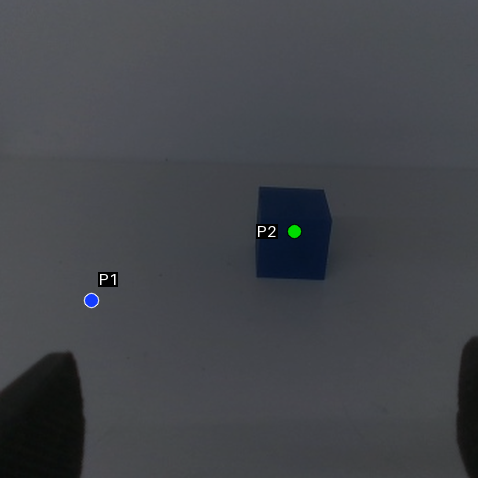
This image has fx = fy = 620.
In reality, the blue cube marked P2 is 52 mm wide.
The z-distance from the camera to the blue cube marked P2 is 439 mm.
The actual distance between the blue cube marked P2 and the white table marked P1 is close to 150 mm.
